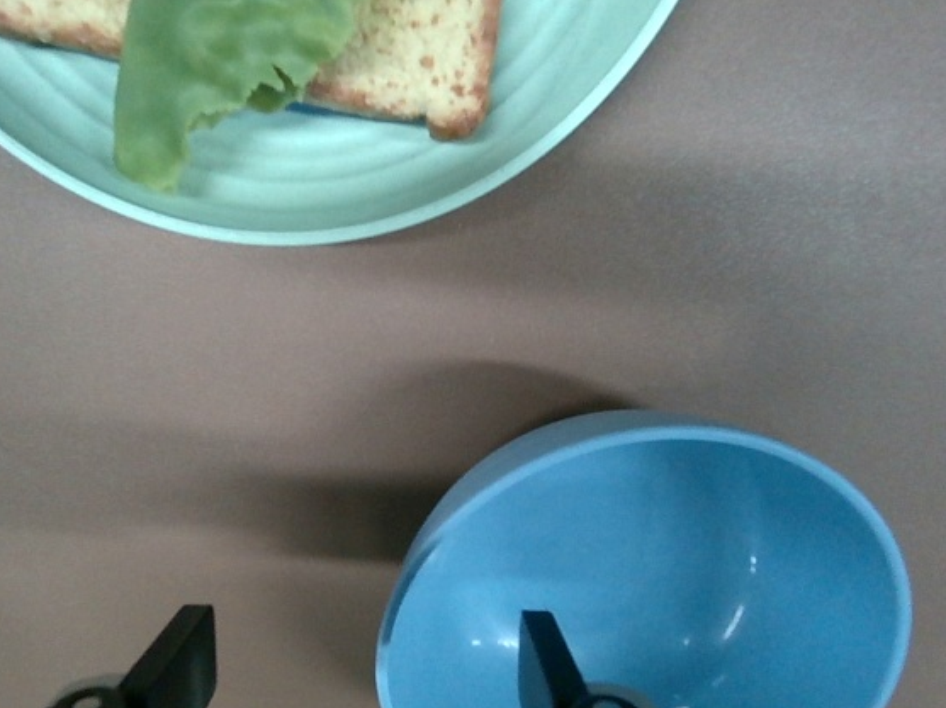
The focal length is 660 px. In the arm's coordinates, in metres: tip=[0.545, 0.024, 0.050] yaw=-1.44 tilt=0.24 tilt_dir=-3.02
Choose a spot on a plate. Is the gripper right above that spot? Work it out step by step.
Plate: at (298, 175)
Going straight down, the gripper lands at: (376, 538)
Gap right in the picture ≈ -0.015 m
Gap up in the picture ≈ 0.115 m
Picture right, in the arm's axes = (cos(yaw), sin(yaw)) = (cos(-1.44), sin(-1.44)) = (0.130, -0.991)
Picture up, in the arm's axes = (-sin(yaw), cos(yaw)) = (0.991, 0.130)
Move = gap right * picture right + gap up * picture up = -0.015 * (0.130, -0.991) + 0.115 * (0.991, 0.130) = (0.112, 0.030) m
Goal = tip + move = (0.545, 0.024) + (0.112, 0.030) = (0.657, 0.054) m
Length of the move = sqrt(0.112^2 + 0.030^2) = 0.116 m
Lined up (within 0.02 m)? 0.116 >= 0.02, so no
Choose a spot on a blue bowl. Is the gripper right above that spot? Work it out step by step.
Blue bowl: at (717, 578)
Going straight down, the gripper lands at: (376, 538)
Gap right in the picture ≈ 0.110 m
Gap up in the picture ≈ -0.010 m
Picture right, in the arm's axes = (cos(yaw), sin(yaw)) = (cos(-1.44), sin(-1.44)) = (0.130, -0.991)
Picture up, in the arm's axes = (-sin(yaw), cos(yaw)) = (0.991, 0.130)
Move = gap right * picture right + gap up * picture up = 0.110 * (0.130, -0.991) + (-0.010) * (0.991, 0.130) = (0.004, -0.110) m
Goal = tip + move = (0.545, 0.024) + (0.004, -0.110) = (0.549, -0.086) m
Length of the move = sqrt(0.004^2 + (-0.110)^2) = 0.110 m
Lined up (within 0.02 m)? 0.110 >= 0.02, so no
